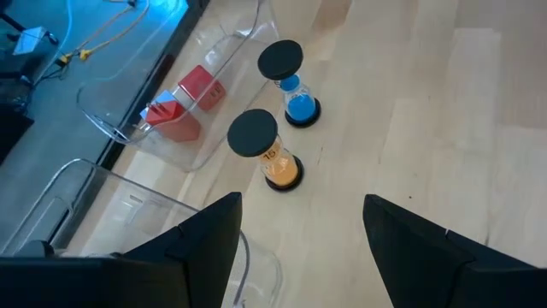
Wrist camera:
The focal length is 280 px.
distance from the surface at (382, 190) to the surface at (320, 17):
0.289 m
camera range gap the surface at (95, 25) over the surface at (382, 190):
2.349 m
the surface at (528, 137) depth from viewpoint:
0.259 m
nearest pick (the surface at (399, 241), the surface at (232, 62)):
the surface at (399, 241)
